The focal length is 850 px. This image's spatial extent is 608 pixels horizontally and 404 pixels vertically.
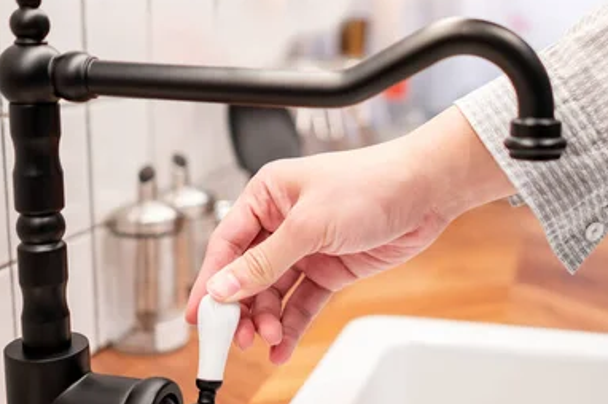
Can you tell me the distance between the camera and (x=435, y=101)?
2.57 metres

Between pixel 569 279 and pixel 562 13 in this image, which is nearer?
pixel 569 279

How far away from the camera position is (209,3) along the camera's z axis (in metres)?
1.08

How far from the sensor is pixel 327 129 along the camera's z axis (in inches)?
59.5

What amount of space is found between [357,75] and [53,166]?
7.7 inches

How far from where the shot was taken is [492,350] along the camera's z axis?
30.0 inches

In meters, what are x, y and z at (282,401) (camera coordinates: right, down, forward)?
(-0.02, 0.17, 0.73)

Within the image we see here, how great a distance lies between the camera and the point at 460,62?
8.91 ft

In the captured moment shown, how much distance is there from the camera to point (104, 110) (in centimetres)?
84

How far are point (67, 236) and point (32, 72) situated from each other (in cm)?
34

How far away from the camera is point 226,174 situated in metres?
1.18

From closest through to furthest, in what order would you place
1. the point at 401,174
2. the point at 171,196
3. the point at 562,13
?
the point at 401,174, the point at 171,196, the point at 562,13

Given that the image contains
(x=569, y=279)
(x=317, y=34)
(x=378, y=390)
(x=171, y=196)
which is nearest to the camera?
(x=378, y=390)

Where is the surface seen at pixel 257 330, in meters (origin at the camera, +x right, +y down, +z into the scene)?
(-0.03, 0.10, 0.64)

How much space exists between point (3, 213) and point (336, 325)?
1.23ft

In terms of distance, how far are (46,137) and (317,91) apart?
17cm

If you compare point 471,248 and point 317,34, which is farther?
point 317,34

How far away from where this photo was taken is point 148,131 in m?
0.93

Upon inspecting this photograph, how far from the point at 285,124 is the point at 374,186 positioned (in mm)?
612

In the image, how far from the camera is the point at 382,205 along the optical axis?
1.97 ft

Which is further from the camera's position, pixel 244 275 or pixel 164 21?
pixel 164 21

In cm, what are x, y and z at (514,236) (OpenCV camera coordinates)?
(33, 5, 133)

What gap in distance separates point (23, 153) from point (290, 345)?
26cm
